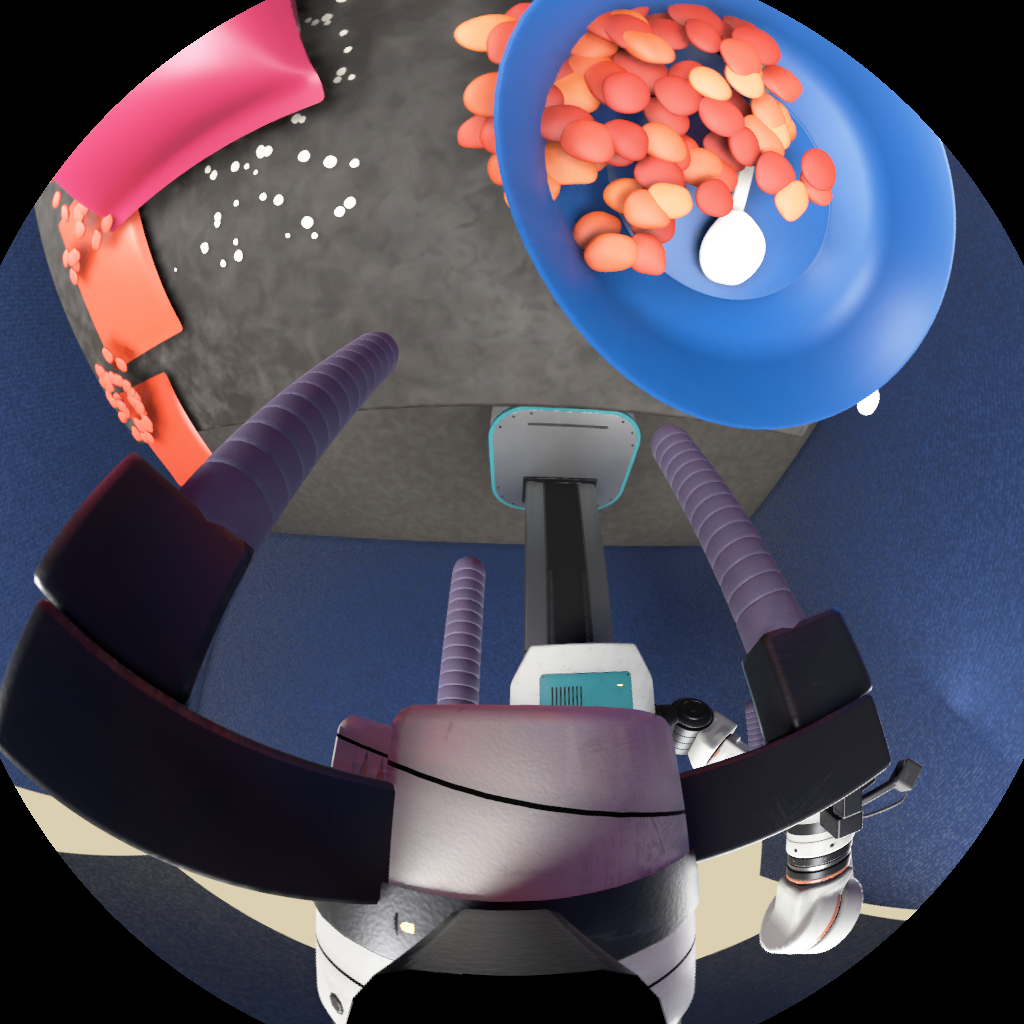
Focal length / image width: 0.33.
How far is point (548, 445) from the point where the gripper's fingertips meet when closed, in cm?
96.8

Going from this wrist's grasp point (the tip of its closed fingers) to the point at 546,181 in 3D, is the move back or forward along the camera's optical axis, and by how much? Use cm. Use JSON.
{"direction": "forward", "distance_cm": 2.7}

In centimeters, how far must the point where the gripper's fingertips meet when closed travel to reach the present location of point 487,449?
133.8

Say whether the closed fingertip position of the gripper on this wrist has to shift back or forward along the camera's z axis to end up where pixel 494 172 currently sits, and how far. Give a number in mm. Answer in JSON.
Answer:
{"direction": "forward", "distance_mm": 29}

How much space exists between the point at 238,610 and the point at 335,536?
894 millimetres

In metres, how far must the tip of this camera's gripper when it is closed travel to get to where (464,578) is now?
0.062

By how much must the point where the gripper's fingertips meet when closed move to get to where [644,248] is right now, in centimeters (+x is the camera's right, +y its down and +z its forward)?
(10.8, -18.9, 6.3)

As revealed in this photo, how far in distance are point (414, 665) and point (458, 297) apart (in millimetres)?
1713

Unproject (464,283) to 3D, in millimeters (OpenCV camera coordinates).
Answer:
(-49, -234, 294)

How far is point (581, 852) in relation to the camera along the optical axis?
0.078 feet

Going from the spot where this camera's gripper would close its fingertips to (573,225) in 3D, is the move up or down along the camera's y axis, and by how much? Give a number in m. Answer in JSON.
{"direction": "up", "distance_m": 0.214}

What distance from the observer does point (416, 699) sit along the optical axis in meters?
1.498

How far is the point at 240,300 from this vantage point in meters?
0.271

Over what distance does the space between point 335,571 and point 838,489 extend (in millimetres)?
2761

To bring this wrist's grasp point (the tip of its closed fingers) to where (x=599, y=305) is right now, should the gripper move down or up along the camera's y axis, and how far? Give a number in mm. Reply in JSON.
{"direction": "up", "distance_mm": 143}

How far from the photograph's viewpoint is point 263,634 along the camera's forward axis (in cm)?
163.5

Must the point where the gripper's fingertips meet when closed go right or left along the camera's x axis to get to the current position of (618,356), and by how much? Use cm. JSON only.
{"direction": "right", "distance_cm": 8.3}

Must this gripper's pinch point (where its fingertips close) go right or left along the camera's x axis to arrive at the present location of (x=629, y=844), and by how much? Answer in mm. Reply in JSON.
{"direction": "right", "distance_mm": 16}

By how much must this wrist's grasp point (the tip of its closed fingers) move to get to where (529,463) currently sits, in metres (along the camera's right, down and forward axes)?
(0.061, -0.142, 1.010)

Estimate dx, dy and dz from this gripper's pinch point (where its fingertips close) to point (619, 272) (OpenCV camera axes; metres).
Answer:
(0.100, -0.198, 0.111)
